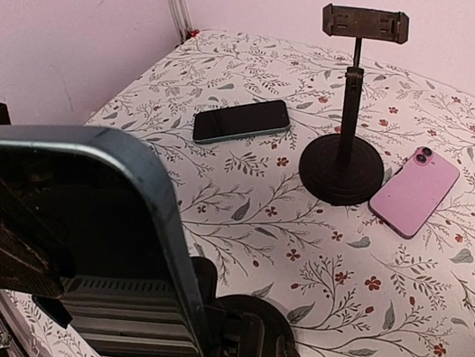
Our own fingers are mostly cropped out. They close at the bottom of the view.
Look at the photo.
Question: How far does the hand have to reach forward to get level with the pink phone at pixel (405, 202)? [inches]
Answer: Approx. 9.6 inches.

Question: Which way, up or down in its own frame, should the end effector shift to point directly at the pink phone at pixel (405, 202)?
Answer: It's down in the gripper's frame.

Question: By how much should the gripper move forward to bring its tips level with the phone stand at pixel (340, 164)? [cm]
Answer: The phone stand at pixel (340, 164): 29.1 centimeters.

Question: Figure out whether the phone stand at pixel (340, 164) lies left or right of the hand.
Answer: My answer: right.

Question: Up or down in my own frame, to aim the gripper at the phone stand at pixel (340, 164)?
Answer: Move the gripper down.

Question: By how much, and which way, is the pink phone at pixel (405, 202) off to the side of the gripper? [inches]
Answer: From here, 7.6 inches right.

